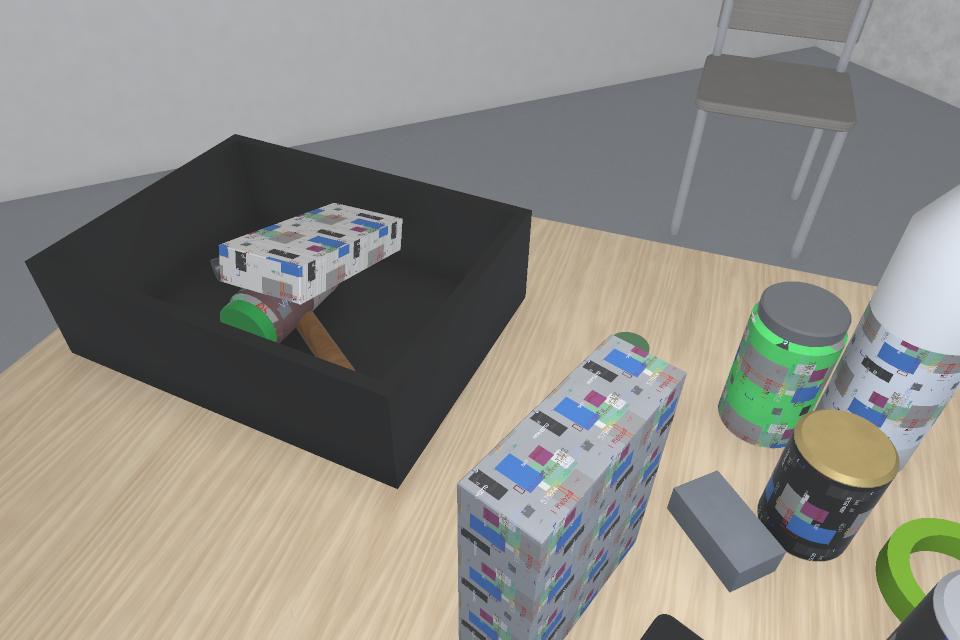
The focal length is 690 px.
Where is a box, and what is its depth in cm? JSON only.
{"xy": [309, 252], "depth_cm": 63.9}
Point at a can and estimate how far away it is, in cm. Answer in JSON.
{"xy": [826, 483], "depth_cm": 50.1}
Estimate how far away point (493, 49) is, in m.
2.833
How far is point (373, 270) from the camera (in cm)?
84.5
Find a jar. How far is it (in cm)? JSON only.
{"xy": [783, 362], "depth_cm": 57.6}
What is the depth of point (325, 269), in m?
0.644
